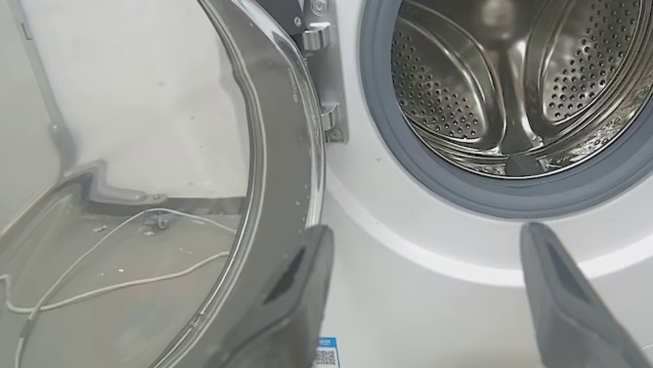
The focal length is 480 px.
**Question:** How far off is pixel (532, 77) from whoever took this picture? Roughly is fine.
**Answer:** Close to 31in.

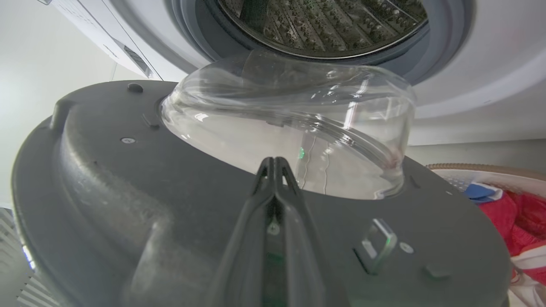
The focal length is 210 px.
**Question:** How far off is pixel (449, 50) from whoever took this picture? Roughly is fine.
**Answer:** Close to 9in.

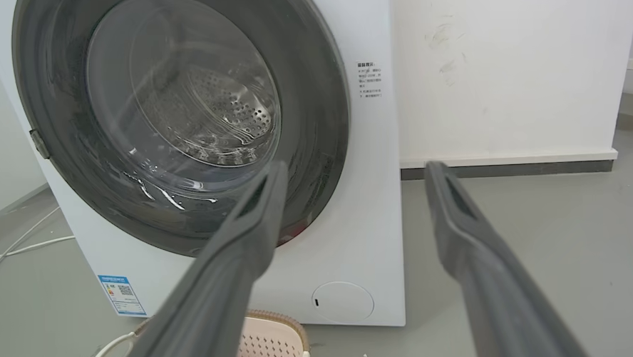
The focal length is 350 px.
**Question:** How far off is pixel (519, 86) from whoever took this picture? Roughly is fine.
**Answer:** Close to 38in.

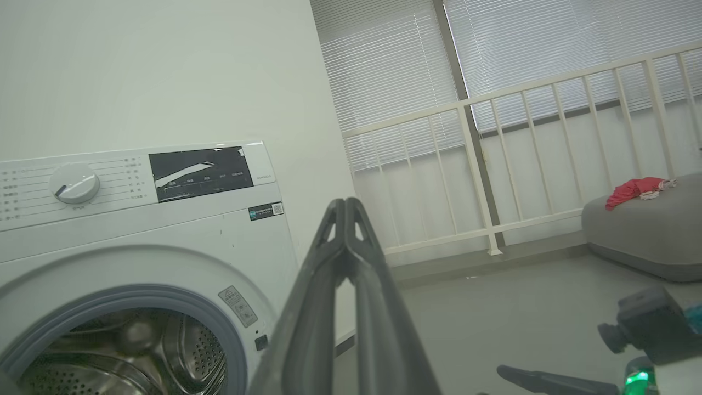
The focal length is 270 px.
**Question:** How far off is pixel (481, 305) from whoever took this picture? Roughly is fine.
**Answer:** Close to 52in.

